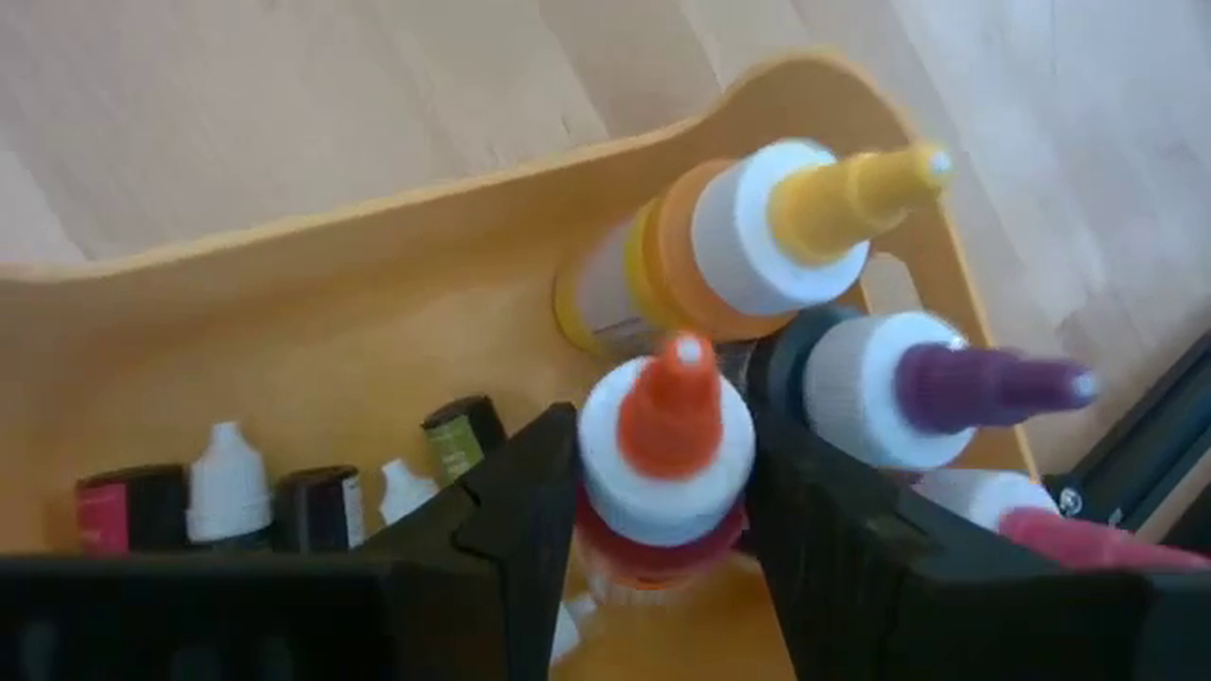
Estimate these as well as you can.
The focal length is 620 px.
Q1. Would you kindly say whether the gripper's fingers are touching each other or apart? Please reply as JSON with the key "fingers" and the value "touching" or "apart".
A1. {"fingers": "apart"}

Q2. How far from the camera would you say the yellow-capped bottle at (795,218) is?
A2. That's 0.09m.

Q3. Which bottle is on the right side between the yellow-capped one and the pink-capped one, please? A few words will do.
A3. The purple-capped bottle

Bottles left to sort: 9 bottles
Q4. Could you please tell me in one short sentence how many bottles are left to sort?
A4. There are 9 bottles left to sort.

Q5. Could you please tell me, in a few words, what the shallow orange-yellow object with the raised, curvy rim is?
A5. A tray

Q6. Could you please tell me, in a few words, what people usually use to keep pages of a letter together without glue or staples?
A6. A paper clip

